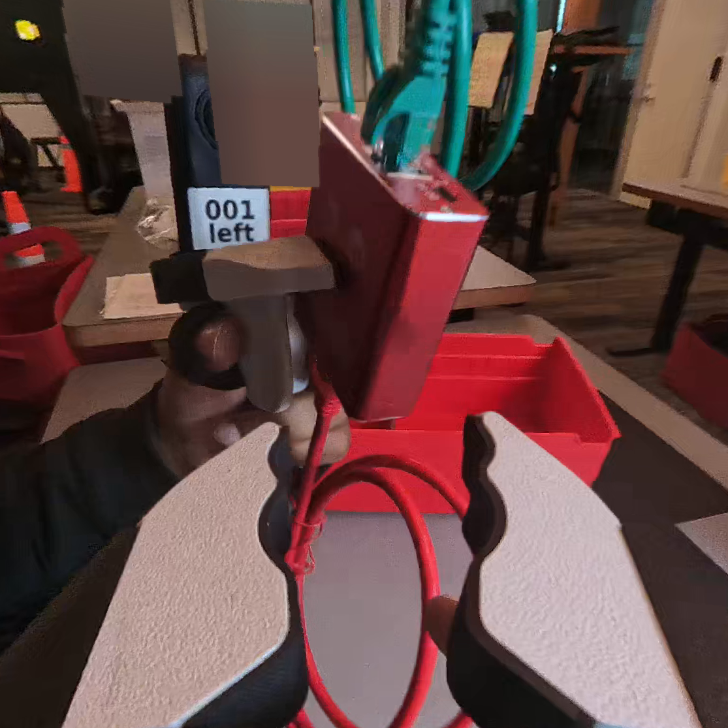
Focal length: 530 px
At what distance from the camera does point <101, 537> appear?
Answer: 12 inches
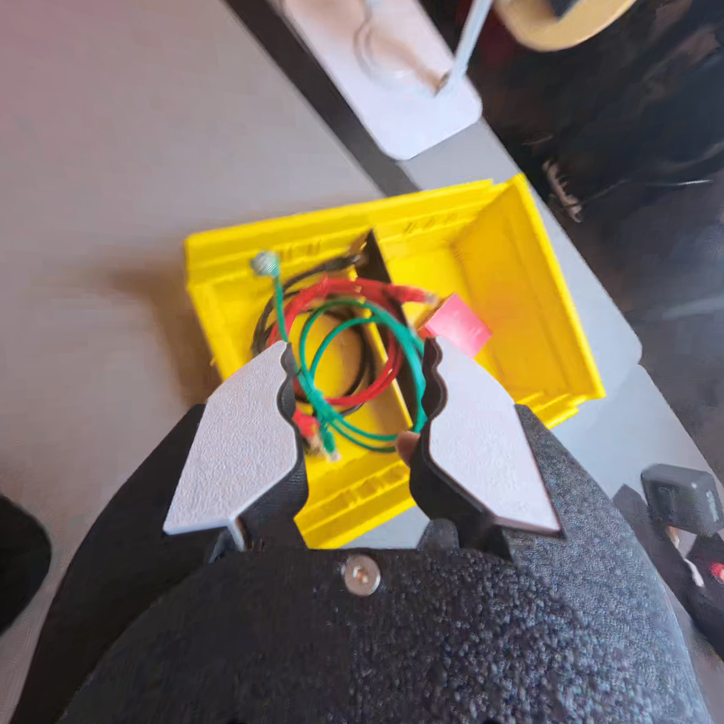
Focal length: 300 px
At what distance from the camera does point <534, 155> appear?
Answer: 53 inches
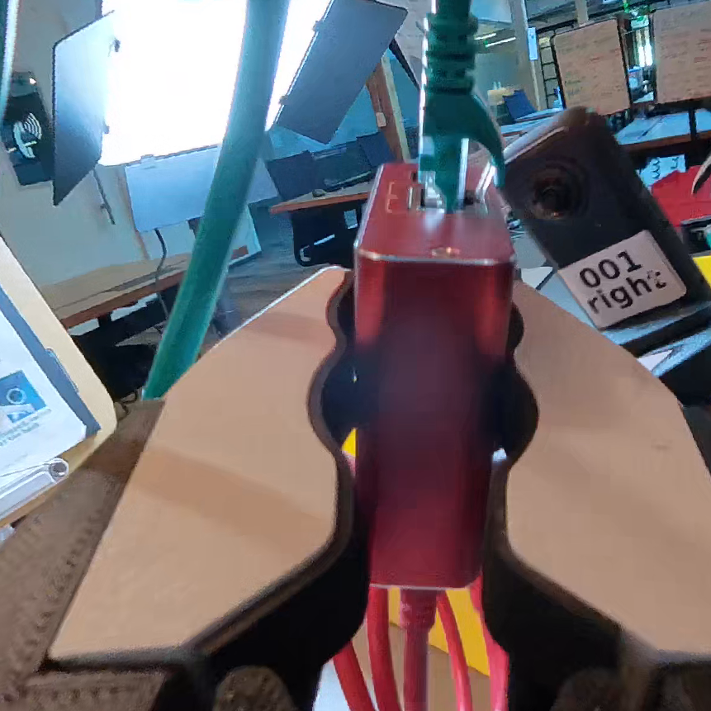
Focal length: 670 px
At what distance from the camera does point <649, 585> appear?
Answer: 3 inches
